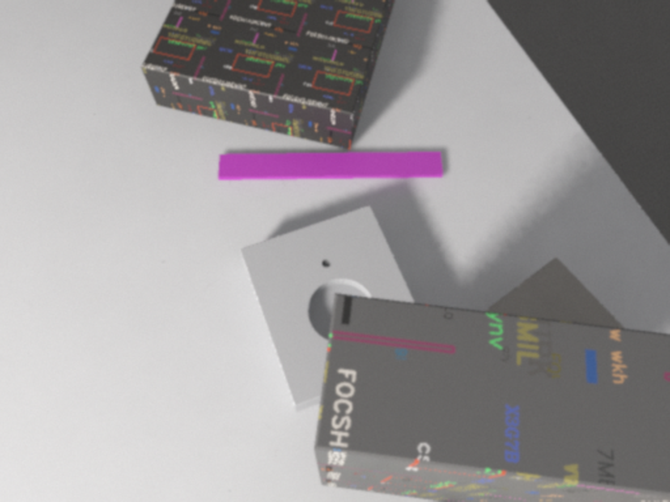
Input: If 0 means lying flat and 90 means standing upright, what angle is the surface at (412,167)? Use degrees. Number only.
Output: 2
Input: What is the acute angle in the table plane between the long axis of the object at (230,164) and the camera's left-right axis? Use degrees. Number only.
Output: 1
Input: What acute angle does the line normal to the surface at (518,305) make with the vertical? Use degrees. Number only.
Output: 0
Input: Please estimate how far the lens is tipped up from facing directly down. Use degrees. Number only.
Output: 24
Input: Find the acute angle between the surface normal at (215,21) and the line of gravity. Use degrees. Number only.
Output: 0
